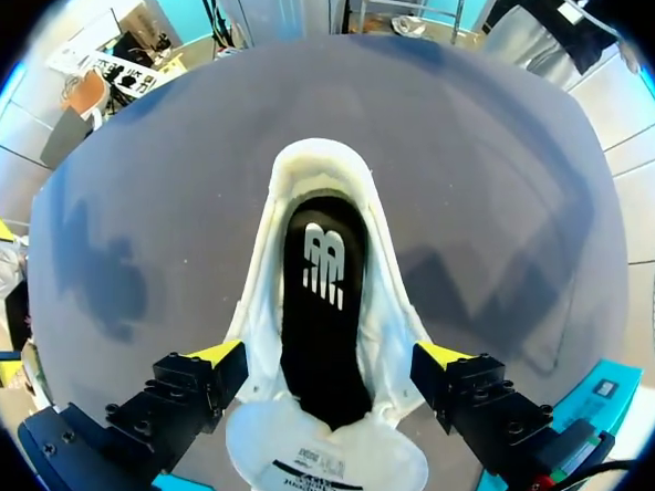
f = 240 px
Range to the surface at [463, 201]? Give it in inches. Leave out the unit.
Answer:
8.4
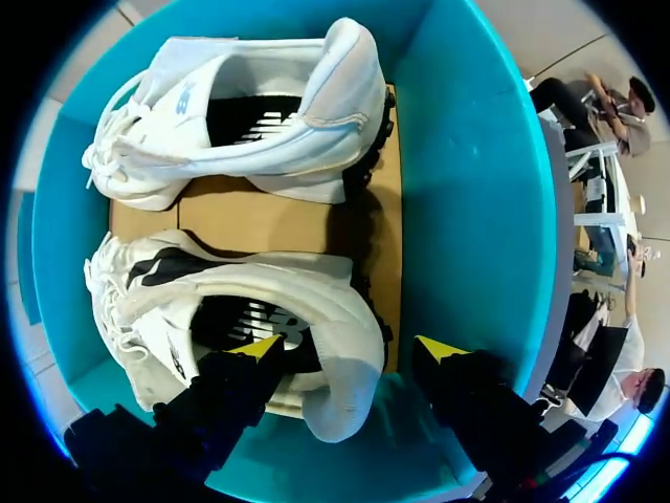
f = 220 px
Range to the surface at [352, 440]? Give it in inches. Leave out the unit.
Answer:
4.6
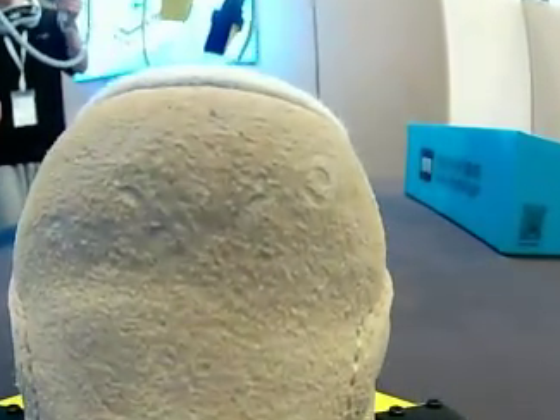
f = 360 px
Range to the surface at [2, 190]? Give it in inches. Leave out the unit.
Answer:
37.4
